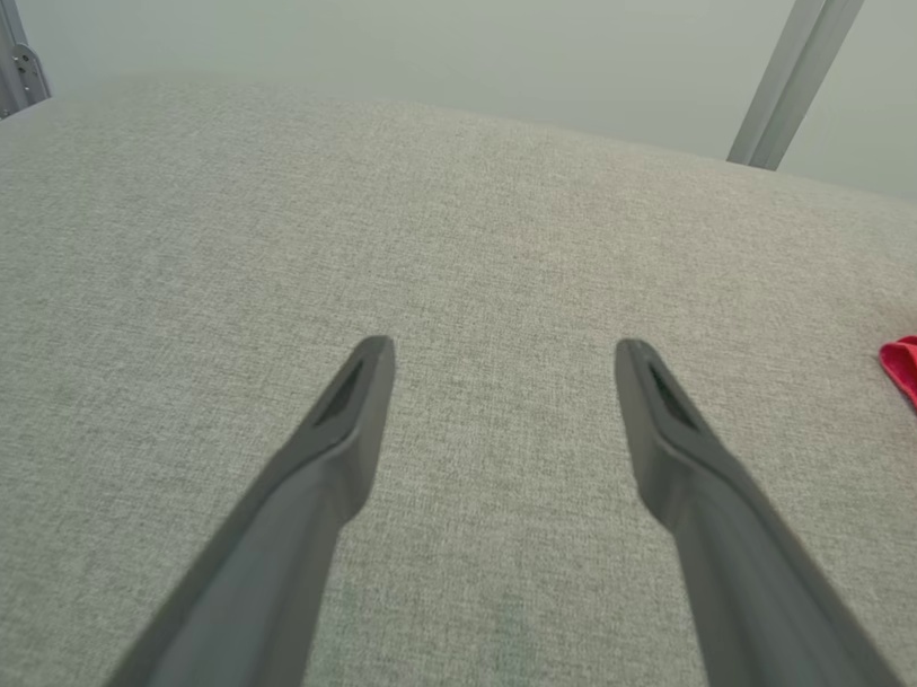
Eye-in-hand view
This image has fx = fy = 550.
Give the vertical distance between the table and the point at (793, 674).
0.106 m
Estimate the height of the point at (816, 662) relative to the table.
0.108 m
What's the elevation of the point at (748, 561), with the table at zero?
0.105 m
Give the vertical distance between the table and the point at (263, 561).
0.101 m
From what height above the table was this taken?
0.169 m
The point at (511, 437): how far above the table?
0.000 m
